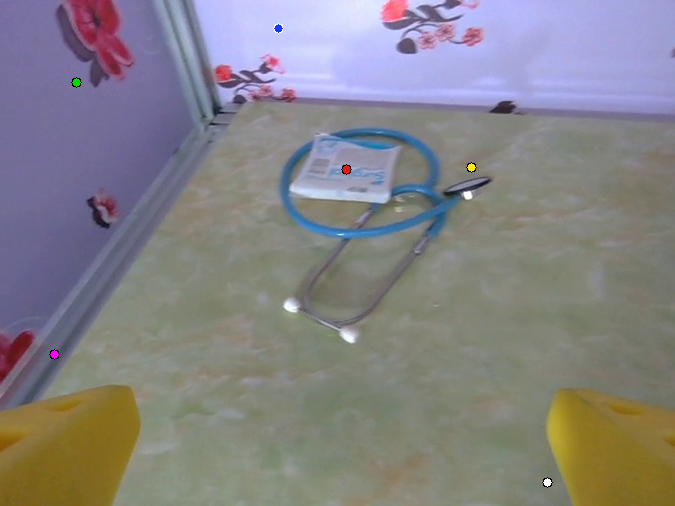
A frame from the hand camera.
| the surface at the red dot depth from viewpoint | 42.4 cm |
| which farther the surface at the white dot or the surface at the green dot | The surface at the green dot |
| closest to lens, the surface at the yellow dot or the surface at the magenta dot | The surface at the magenta dot |
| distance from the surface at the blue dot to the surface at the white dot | 52.9 cm |
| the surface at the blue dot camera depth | 51.0 cm |
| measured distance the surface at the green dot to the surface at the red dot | 27.1 cm |
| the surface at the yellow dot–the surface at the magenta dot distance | 42.3 cm |
